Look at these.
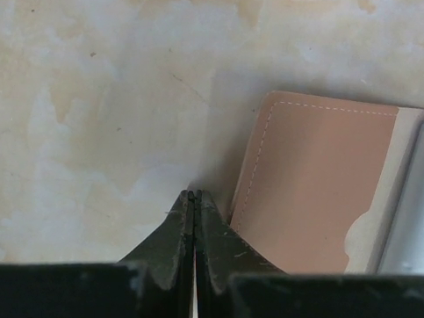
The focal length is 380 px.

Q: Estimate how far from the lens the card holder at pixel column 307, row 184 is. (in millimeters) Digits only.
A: 154
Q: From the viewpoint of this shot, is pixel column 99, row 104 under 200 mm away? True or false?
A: True.
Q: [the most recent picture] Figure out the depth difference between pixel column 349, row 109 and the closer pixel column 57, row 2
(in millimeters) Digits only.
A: 22
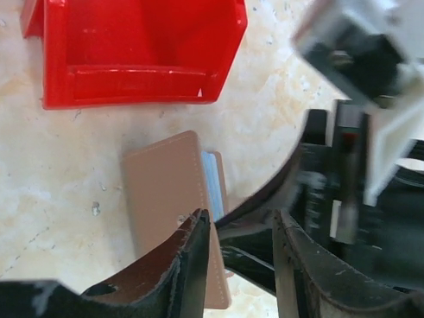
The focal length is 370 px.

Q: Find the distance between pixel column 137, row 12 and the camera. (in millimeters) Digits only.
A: 290
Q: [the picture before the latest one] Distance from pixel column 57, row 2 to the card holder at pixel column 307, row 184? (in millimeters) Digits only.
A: 115
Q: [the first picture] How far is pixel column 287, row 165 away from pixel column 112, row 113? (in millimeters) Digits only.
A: 70
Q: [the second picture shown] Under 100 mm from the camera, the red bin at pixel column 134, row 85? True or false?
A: False.
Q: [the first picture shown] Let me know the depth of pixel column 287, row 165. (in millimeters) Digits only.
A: 151
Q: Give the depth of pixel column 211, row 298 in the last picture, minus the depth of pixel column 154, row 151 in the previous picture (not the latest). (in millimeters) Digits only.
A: 62
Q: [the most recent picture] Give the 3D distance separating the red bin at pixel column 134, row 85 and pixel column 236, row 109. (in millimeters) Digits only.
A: 114
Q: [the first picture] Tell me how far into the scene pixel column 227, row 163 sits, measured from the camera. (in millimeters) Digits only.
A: 150
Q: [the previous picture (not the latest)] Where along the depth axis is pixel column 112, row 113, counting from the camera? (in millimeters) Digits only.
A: 139
